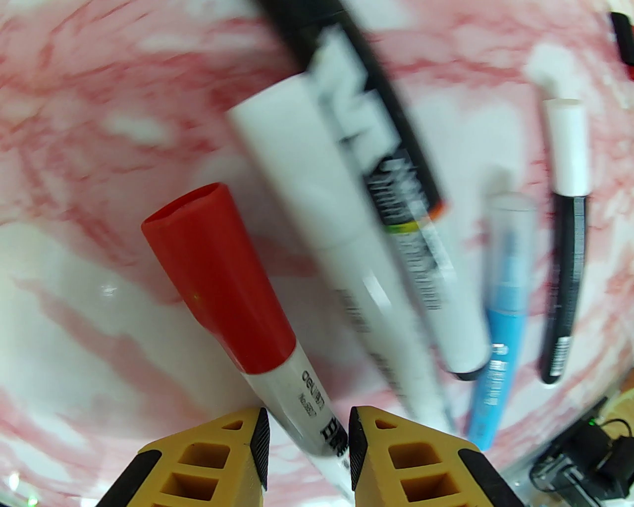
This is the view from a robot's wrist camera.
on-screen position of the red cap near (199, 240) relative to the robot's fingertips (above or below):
above
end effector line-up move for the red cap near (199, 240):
left 0.01 meters / up 0.06 meters
